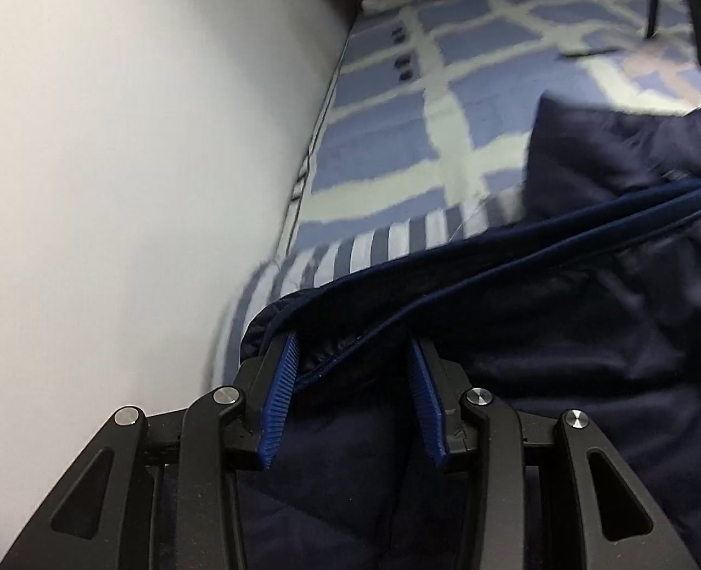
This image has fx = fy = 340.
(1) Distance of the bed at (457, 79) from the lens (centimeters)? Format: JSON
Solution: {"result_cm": 26.9}
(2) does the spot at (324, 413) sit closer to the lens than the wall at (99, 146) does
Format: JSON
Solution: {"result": true}
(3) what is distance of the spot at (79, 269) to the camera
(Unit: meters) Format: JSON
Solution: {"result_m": 0.136}
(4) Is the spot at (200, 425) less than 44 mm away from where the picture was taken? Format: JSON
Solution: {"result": false}
